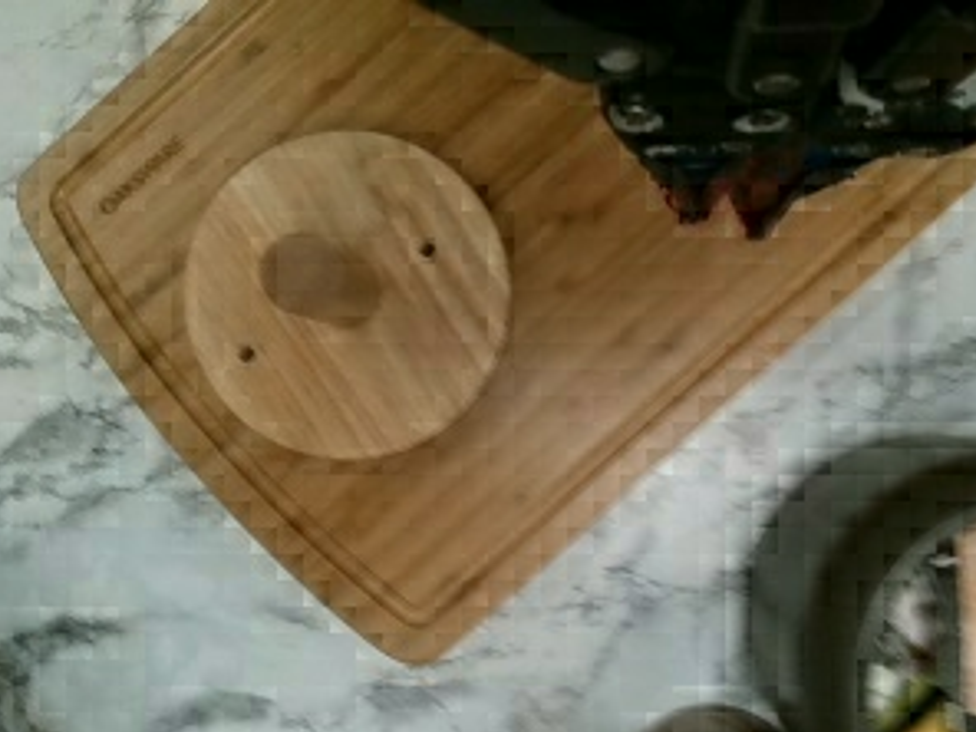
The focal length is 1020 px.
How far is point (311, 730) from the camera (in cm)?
47.5
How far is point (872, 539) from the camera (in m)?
0.331
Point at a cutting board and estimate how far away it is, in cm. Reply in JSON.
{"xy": [661, 308], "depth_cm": 45.6}
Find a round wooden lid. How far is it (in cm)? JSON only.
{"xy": [344, 288], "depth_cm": 38.1}
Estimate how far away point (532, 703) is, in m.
0.470
